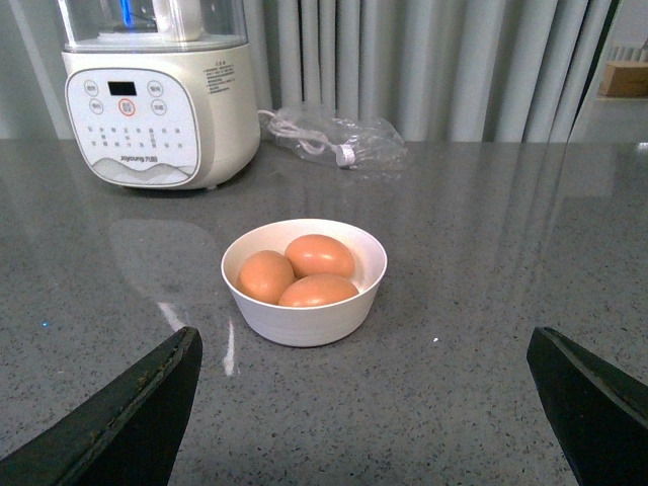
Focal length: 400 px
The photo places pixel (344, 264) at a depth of 31 cm.
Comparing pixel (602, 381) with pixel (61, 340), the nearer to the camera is pixel (602, 381).
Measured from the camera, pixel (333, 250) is 31 cm away.
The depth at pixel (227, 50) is 46 cm.
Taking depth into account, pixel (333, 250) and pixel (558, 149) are 55 cm apart.
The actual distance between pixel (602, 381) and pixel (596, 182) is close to 57 cm.
